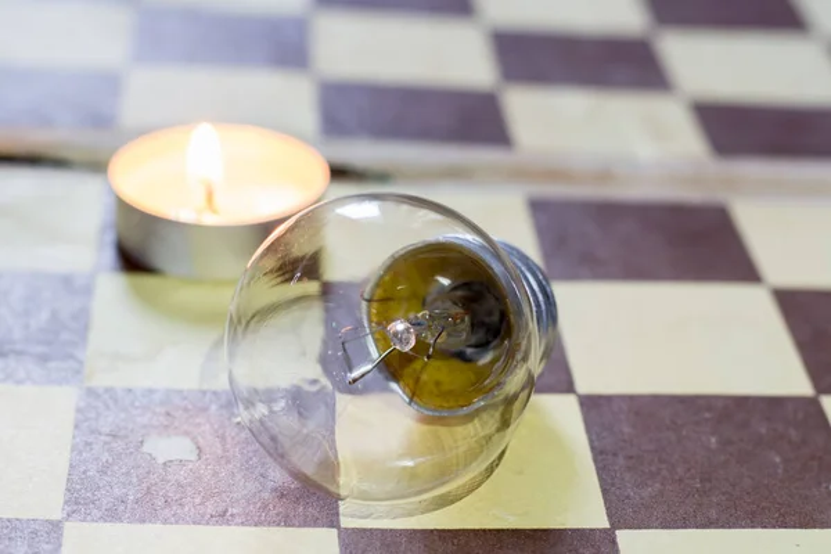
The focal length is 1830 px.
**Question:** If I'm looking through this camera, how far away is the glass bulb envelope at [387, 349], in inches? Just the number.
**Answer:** 11.9

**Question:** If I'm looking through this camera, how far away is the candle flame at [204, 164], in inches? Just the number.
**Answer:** 13.2

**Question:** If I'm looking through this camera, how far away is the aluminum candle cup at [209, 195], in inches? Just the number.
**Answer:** 13.3

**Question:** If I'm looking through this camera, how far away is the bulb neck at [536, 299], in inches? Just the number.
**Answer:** 11.9

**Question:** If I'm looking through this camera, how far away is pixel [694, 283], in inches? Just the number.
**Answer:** 14.0

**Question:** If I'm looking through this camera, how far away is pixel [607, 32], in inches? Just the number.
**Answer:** 17.3

